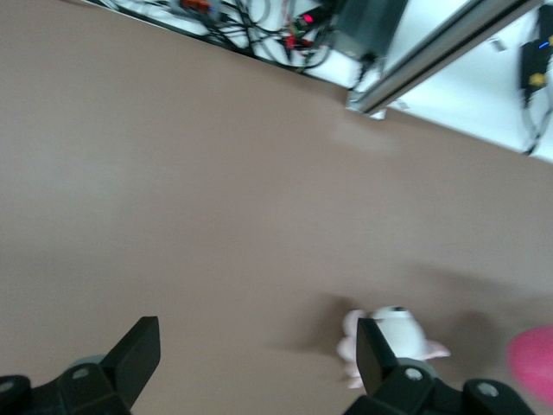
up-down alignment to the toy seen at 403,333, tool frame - 6.3 inches down.
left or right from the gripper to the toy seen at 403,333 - Right.
